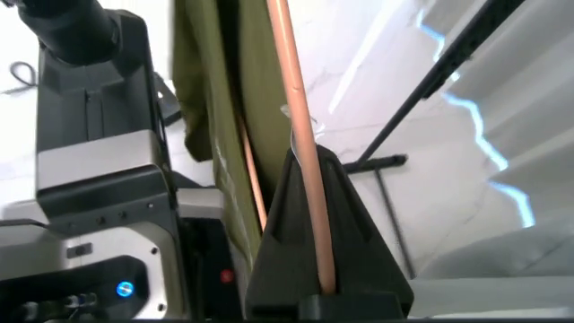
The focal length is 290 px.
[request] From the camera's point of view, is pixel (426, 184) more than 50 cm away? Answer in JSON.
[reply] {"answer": true}
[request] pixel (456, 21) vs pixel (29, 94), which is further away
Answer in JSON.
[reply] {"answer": "pixel (456, 21)"}
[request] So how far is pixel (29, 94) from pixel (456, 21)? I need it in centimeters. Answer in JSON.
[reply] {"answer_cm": 175}
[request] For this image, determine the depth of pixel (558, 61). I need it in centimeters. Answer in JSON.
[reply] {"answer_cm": 92}
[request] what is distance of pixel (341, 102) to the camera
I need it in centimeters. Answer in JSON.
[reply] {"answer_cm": 120}
